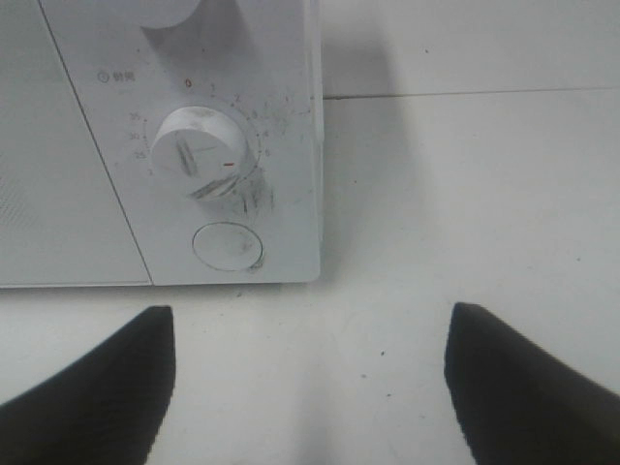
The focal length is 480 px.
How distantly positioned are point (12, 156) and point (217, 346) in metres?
0.132

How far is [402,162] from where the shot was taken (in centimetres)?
38.0

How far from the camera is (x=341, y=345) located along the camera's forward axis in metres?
0.254

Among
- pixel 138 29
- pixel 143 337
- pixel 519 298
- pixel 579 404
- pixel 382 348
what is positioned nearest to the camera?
pixel 579 404

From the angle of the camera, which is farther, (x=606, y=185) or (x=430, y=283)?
(x=606, y=185)

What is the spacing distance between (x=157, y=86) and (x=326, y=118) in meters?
0.260

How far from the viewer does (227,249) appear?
24.7 centimetres

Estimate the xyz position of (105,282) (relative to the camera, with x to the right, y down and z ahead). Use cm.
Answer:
(-11.2, 3.7, 26.6)

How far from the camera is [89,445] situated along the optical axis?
0.076 metres

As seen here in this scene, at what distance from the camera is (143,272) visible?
0.260 metres

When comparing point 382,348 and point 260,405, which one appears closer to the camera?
point 260,405

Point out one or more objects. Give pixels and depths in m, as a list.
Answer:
- timer knob [199,149]: 0.187 m
- round door button [228,245]: 0.244 m

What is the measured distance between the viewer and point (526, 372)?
0.279 feet

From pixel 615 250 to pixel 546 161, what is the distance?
3.83 inches

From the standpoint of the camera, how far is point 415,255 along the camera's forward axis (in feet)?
0.991

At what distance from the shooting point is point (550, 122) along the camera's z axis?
41.9 cm

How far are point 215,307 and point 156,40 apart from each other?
0.153m

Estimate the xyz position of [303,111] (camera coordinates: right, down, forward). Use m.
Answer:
(-0.002, -0.041, 0.195)
